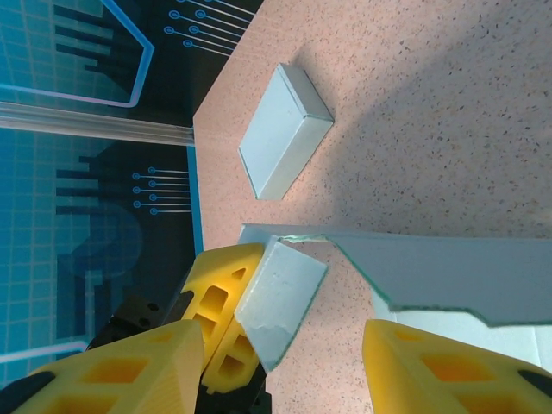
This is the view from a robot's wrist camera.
Give me the range from the camera to the spot at pixel (404, 370). -> 6.4 centimeters.
Which is further into the scene, the spot at pixel (173, 333) or the spot at pixel (241, 71)? -> The spot at pixel (241, 71).
What's the camera's distance to the spot at pixel (71, 278)? -> 71.9 centimeters.
Straight-line distance, the spot at pixel (301, 385) to the spot at pixel (71, 278)? -> 55.3 centimeters.
Depth of the spot at pixel (301, 385) from the viewer? -> 45.0 centimeters.
